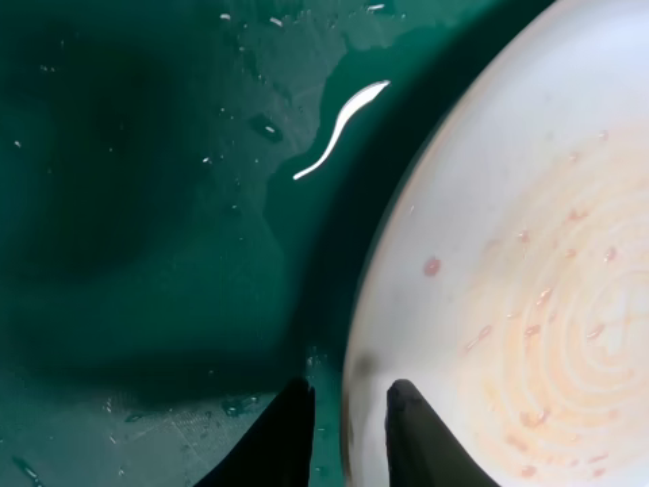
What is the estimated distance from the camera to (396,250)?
0.095 metres

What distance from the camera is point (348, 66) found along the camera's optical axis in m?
0.088

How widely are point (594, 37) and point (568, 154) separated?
0.084 feet

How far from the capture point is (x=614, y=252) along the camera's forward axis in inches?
4.40

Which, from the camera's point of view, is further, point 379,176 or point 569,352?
point 569,352

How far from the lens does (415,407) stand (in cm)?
7.7

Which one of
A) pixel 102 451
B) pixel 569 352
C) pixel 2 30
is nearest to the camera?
pixel 2 30

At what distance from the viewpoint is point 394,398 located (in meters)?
0.086

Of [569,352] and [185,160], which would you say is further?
[569,352]

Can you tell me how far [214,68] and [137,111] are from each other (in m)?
0.016

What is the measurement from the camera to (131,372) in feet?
0.305

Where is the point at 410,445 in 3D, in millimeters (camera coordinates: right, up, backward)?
(14, -32, -68)

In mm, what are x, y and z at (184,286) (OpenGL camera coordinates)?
(-28, -9, -91)

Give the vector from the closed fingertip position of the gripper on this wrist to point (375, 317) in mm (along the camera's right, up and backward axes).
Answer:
(6, 18, -2)

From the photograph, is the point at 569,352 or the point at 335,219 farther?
the point at 569,352

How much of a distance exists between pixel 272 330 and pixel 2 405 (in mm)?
53

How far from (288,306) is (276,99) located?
4.4 cm

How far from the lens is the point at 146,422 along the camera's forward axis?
9.6 cm

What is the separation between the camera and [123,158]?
83 millimetres

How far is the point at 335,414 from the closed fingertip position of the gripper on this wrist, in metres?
0.015

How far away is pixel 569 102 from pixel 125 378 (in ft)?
0.375

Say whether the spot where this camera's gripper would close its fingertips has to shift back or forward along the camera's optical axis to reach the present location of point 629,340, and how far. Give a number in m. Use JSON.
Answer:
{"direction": "forward", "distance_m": 0.029}

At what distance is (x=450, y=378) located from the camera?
107 millimetres

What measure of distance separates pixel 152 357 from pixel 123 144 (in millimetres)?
43

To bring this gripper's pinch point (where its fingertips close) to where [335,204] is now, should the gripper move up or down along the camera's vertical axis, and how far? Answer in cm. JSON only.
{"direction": "up", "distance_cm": 4.2}

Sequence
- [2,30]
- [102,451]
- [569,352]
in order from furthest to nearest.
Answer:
[569,352]
[102,451]
[2,30]

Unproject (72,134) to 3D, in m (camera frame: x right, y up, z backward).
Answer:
(-0.044, 0.019, -0.080)
